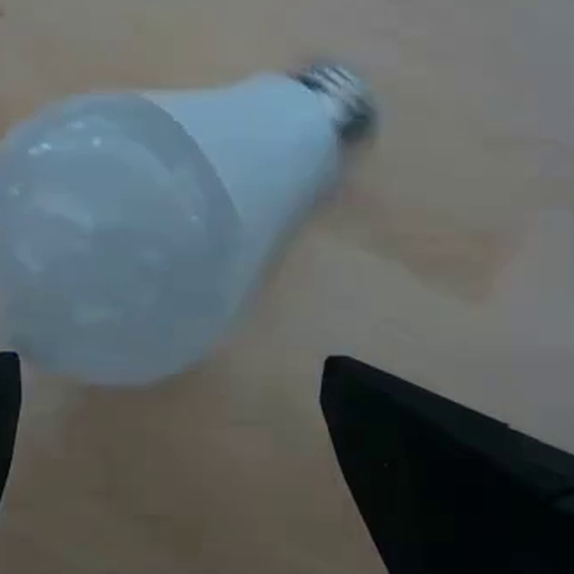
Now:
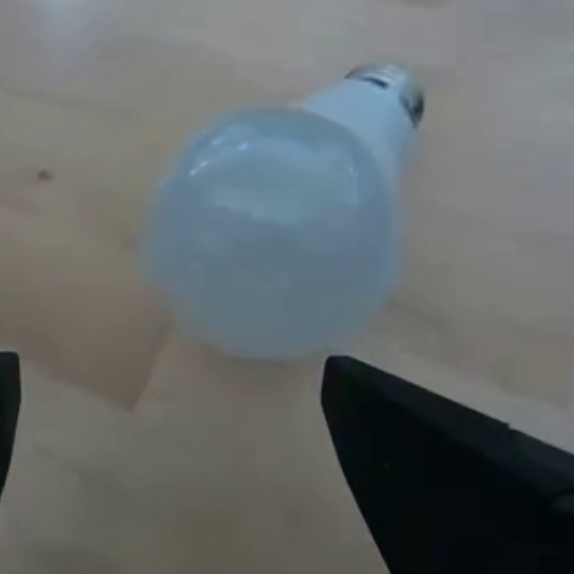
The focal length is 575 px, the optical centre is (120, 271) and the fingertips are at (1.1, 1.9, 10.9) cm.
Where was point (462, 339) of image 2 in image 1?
[384, 229]
